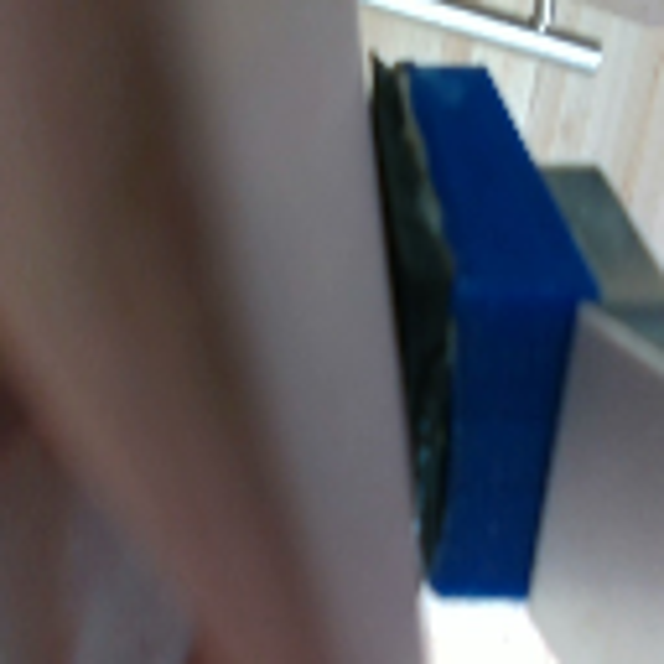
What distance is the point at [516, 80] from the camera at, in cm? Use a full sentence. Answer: From where the picture was taken, the point at [516, 80] is about 64.0 cm away.
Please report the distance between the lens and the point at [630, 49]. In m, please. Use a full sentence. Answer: The camera is separated from the point at [630, 49] by 0.647 m.
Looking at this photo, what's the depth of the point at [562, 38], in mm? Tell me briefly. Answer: The point at [562, 38] sits 637 mm from the camera.
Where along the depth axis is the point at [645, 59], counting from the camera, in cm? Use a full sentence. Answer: The z-distance from the camera to the point at [645, 59] is 65.1 cm.
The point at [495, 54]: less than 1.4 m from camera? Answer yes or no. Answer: Yes
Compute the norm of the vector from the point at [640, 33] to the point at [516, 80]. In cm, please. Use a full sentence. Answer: The segment joining the point at [640, 33] and the point at [516, 80] has a length of 13.1 cm.
